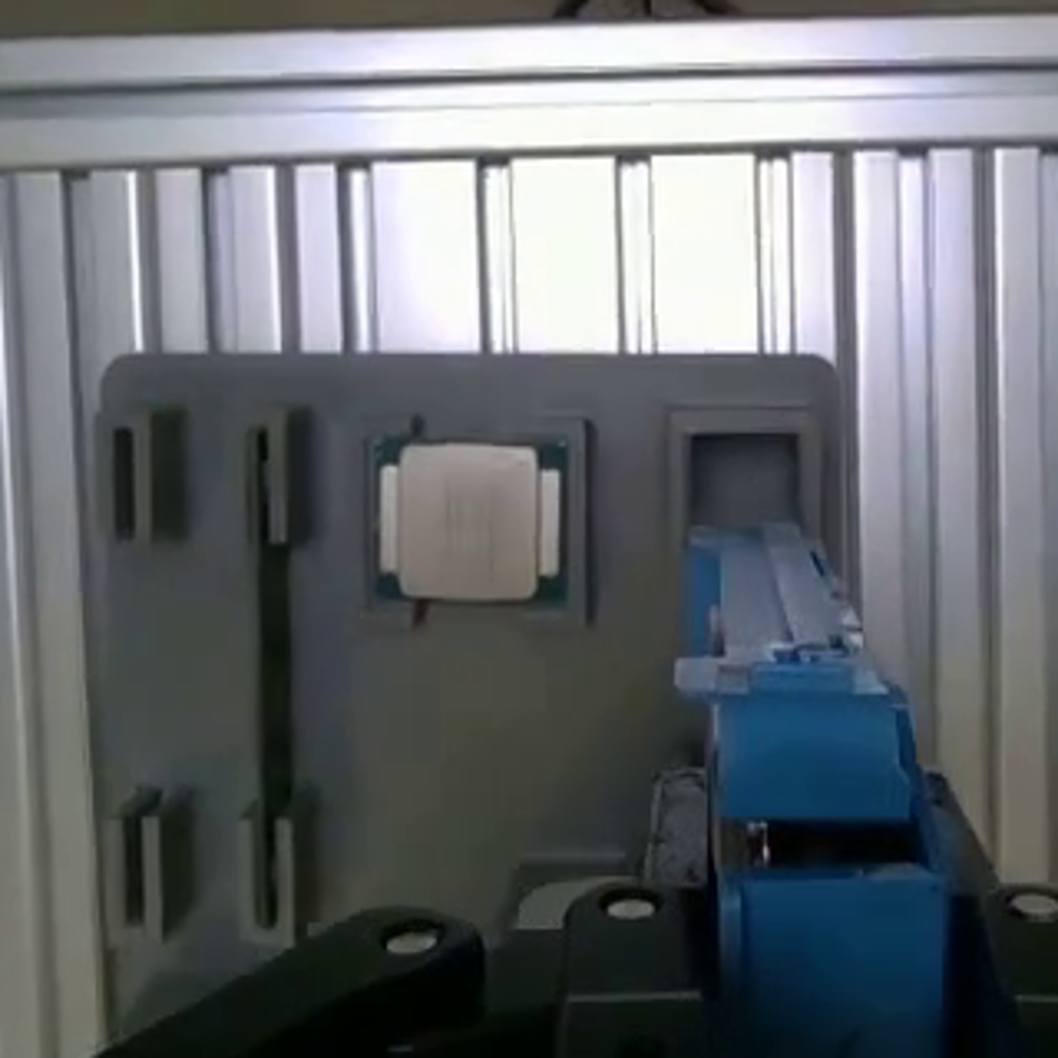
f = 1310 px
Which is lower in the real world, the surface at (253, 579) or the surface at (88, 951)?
The surface at (88, 951)
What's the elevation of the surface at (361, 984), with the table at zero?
Roughly 27.7 centimetres
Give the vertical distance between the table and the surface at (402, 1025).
Roughly 27.5 centimetres
